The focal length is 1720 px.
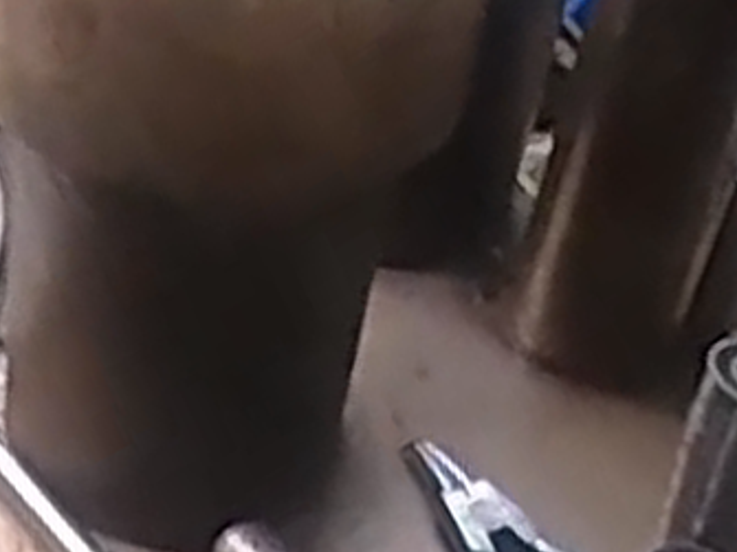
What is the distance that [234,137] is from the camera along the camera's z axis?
431mm

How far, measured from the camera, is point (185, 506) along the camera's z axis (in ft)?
1.762

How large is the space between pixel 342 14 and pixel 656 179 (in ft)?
0.723

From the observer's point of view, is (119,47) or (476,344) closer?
(119,47)

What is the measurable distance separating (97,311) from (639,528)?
20.4 cm

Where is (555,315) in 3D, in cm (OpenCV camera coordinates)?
(6.7, 1.4, 63.4)

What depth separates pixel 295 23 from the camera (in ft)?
1.329

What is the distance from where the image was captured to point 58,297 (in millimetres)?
501

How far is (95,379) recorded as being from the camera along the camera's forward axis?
516mm

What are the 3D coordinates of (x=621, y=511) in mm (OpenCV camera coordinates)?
(85, 79, 594)

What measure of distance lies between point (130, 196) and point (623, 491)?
0.232 m

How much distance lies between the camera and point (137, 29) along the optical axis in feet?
1.351

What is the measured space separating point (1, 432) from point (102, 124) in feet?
0.563

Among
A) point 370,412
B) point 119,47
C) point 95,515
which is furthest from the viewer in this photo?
point 370,412

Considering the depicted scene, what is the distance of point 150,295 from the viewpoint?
482 millimetres

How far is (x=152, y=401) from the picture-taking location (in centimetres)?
51.7

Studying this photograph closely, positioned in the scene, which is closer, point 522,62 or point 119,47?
point 119,47

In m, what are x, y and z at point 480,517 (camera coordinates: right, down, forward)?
(0.036, 0.078, 0.563)

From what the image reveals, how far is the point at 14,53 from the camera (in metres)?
0.431

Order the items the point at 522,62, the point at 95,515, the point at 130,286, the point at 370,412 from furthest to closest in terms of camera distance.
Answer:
the point at 522,62
the point at 370,412
the point at 95,515
the point at 130,286

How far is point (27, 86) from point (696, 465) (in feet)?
0.834

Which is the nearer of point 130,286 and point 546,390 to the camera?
point 130,286
